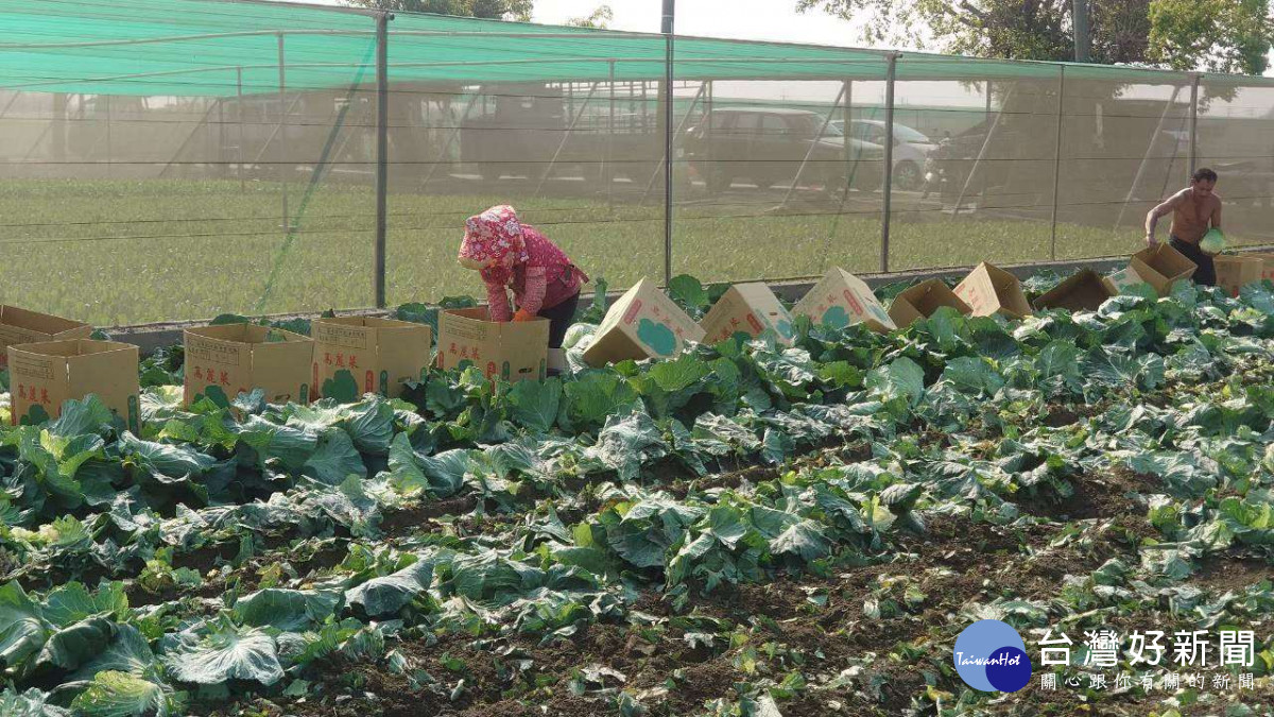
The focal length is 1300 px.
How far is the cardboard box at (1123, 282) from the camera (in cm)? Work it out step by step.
Endpoints: (1105, 281), (1144, 281)
Physical size ~ 29.4 cm
Apparent size = 1144 - 1105 = 39 px
Depth = focal length * physical size / apparent size = 1300 * 29.4 / 39 = 980.0 cm
